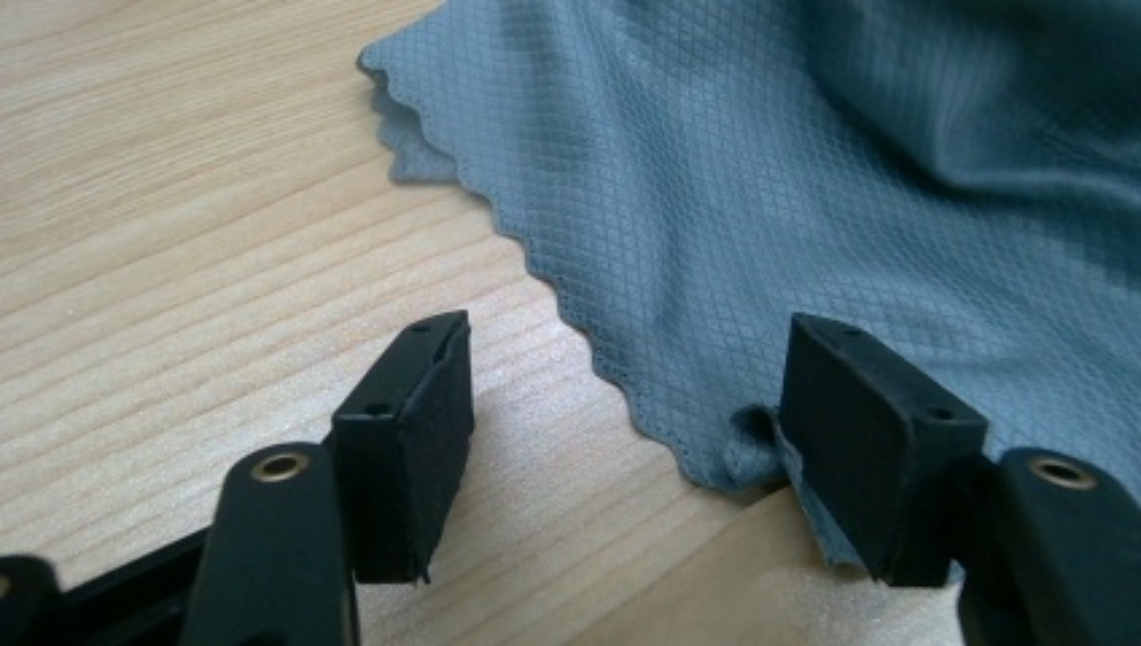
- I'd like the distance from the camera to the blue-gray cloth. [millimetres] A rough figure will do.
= 133
